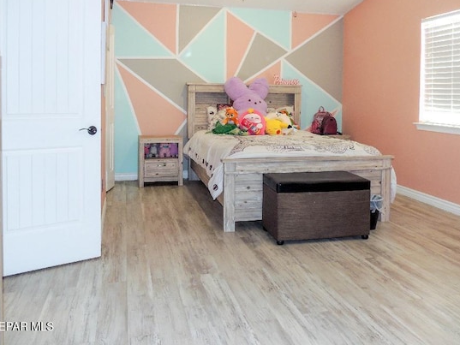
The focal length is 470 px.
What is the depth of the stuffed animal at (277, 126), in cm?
544.5
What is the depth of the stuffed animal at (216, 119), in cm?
597.3
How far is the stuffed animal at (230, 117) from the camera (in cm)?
563.7
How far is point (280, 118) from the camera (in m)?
5.82
